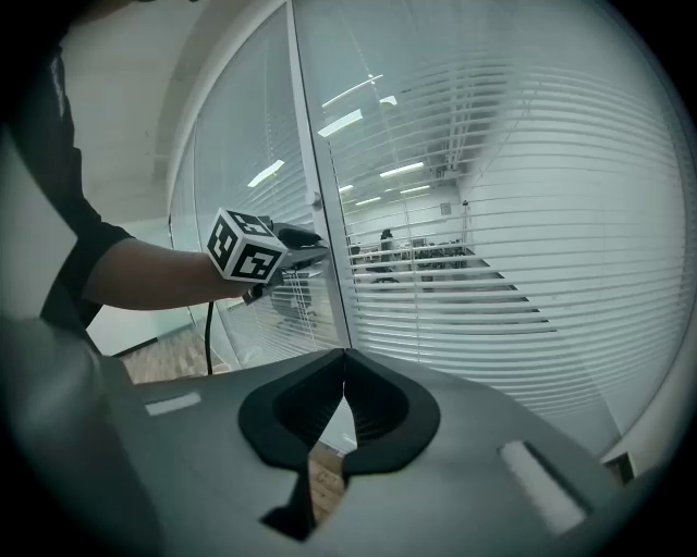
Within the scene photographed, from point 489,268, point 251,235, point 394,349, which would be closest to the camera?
point 251,235

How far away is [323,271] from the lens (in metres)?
0.34

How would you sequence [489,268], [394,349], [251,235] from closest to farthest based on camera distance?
[251,235]
[489,268]
[394,349]

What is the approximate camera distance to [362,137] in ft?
0.83

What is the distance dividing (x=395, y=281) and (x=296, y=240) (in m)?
0.20

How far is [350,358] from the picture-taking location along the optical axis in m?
0.09

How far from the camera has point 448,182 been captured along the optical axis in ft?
0.73

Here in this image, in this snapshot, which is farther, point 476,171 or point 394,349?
point 394,349

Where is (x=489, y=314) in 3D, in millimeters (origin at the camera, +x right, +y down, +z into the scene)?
(252, 75, 240)

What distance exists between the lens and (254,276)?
0.643ft

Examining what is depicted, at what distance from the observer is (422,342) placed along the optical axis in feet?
0.99

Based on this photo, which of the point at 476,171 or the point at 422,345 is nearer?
the point at 476,171

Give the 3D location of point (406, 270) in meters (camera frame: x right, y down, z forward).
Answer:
(0.106, -0.006, 0.294)

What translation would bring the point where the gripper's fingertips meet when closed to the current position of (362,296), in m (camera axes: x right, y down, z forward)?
(0.033, -0.006, 0.228)

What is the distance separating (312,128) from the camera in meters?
0.28

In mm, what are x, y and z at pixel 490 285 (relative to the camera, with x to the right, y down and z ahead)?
(238, 20, 228)

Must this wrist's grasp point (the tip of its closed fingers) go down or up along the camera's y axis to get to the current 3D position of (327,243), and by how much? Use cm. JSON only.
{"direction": "up", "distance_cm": 11.5}

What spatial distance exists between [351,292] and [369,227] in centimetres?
13.5

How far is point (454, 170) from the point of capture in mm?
212

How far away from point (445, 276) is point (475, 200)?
0.457 feet

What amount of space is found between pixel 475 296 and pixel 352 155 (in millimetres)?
343

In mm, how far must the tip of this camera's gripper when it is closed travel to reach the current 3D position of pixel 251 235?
151

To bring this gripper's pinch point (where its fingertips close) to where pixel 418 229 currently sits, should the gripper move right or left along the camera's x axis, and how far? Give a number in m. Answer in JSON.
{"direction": "right", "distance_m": 0.128}

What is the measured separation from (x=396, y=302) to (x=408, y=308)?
2.6 cm

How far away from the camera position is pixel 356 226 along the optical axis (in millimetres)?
324

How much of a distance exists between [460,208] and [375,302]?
9.13 inches
